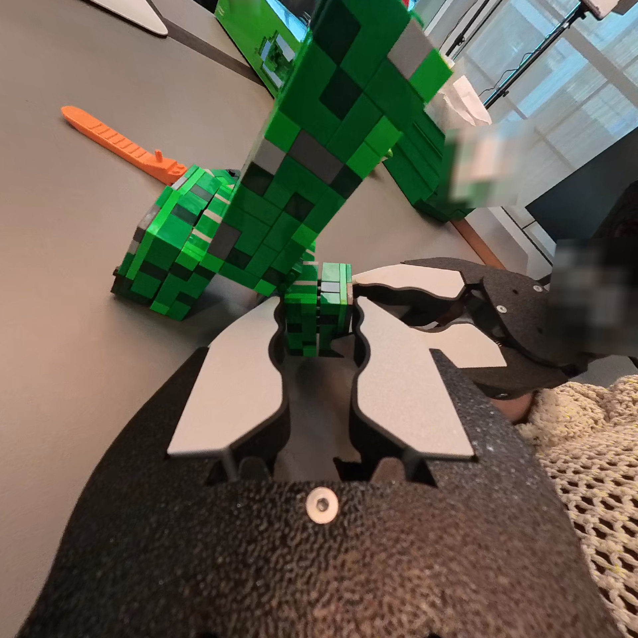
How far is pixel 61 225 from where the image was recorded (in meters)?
0.134

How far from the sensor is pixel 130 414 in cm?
11.1

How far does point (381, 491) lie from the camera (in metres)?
0.051

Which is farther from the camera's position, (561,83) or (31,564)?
(561,83)

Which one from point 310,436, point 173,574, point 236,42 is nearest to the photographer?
point 173,574

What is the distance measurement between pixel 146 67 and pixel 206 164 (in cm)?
12.8

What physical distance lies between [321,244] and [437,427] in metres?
0.238

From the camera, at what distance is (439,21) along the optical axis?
10.198ft

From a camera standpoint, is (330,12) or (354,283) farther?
(354,283)

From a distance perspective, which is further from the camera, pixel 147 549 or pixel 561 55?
pixel 561 55

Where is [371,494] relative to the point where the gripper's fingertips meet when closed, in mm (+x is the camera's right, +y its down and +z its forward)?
(9, 43, -93)

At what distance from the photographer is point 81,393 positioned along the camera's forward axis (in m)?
0.105

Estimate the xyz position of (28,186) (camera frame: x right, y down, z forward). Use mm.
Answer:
(-146, -66, 134)

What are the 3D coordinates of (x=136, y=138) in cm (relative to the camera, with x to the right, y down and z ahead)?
(-13.5, -13.4, 19.9)

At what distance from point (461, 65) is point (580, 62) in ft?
3.970

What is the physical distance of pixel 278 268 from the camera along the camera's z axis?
0.378 ft

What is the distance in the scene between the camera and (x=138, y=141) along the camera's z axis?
0.197 meters

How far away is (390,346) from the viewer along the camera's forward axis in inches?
3.71

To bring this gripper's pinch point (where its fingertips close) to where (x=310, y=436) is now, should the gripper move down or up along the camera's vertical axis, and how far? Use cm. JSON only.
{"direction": "down", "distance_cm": 7.7}

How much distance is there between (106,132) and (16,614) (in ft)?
0.769

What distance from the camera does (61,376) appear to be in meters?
0.105

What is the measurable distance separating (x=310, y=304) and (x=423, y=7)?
490.2cm

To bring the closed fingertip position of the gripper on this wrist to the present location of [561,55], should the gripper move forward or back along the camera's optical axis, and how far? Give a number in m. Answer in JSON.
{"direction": "forward", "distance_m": 2.753}

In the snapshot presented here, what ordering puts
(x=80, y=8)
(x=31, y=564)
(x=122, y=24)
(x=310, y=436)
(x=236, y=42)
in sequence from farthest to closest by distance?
(x=236, y=42)
(x=122, y=24)
(x=80, y=8)
(x=310, y=436)
(x=31, y=564)

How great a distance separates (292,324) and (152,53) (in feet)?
1.139

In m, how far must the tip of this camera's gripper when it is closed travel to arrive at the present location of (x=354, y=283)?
0.032

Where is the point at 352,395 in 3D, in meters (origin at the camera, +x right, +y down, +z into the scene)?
(0.010, 0.022, 0.077)
